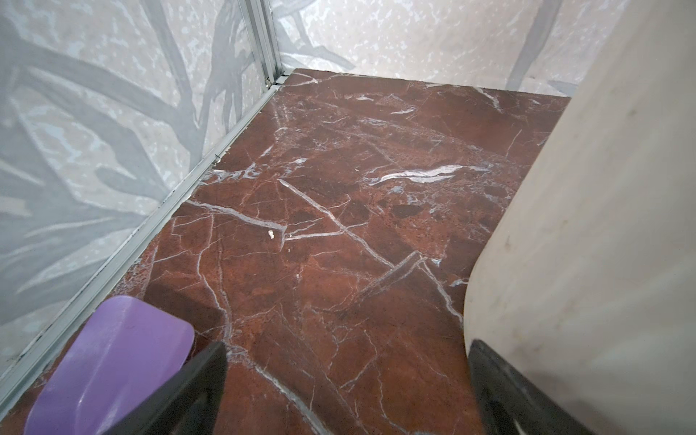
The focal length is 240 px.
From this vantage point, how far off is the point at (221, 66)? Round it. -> 35 cm
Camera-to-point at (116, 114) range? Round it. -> 24 cm
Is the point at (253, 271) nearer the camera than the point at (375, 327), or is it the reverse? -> the point at (375, 327)
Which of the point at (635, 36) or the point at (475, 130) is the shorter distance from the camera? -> the point at (635, 36)
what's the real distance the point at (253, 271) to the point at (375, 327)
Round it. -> 10 cm
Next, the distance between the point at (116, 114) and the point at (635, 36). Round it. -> 35 cm
